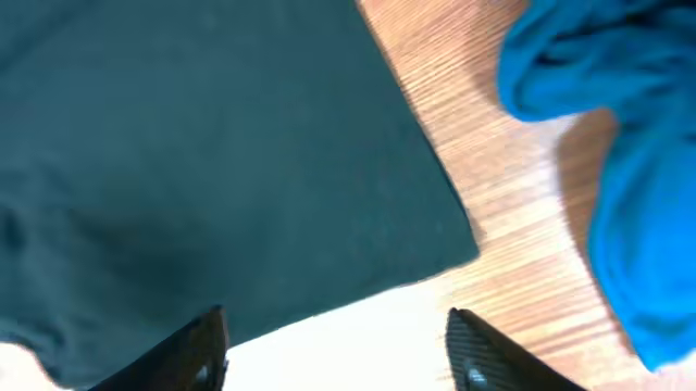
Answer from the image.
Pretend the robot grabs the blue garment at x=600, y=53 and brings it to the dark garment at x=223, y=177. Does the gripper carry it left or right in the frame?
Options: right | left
left
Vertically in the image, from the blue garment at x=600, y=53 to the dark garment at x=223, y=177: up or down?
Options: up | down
down
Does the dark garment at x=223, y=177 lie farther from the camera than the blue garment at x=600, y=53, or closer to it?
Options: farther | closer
farther
